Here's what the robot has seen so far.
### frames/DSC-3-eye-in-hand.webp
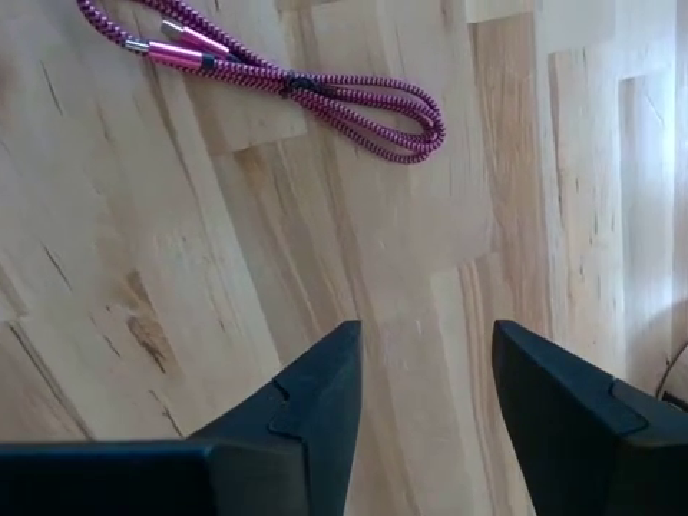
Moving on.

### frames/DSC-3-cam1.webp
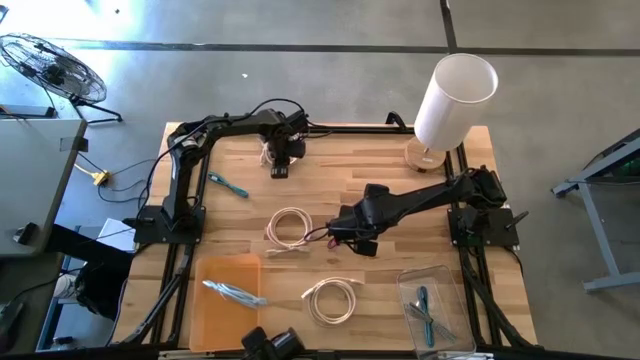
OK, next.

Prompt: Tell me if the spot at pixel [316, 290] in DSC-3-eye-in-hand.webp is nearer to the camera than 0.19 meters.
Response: nope

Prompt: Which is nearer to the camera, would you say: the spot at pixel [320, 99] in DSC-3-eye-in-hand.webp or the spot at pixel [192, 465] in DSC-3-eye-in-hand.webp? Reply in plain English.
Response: The spot at pixel [192, 465] in DSC-3-eye-in-hand.webp is closer to the camera.

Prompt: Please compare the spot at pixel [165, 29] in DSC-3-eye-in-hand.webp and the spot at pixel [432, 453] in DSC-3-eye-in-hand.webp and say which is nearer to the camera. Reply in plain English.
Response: The spot at pixel [165, 29] in DSC-3-eye-in-hand.webp is closest.

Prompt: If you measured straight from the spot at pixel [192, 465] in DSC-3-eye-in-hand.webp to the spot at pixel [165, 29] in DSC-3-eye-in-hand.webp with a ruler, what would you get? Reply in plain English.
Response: The distance is about 0.190 meters.

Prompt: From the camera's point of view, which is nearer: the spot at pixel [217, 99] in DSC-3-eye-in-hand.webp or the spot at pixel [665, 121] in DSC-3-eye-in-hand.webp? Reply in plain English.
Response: The spot at pixel [217, 99] in DSC-3-eye-in-hand.webp is in front.

